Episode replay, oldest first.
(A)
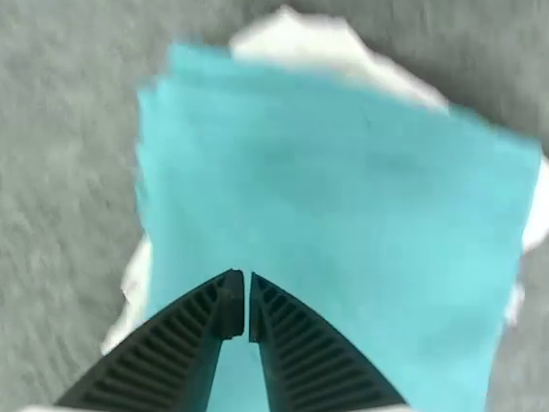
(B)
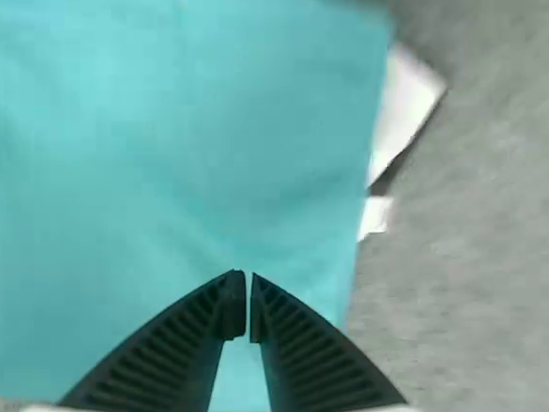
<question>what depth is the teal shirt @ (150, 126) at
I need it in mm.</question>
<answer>197</answer>
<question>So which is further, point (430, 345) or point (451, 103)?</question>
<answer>point (430, 345)</answer>
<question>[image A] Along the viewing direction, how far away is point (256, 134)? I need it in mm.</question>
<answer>191</answer>
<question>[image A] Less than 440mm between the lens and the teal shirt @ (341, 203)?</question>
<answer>yes</answer>
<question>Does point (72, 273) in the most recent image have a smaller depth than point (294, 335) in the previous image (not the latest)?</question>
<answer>no</answer>
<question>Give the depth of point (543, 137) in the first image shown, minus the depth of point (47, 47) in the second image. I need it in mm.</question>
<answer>31</answer>
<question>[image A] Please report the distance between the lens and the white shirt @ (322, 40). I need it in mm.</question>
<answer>183</answer>
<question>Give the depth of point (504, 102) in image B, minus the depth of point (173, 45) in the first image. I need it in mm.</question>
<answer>31</answer>
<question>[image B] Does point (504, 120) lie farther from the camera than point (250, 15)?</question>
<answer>yes</answer>
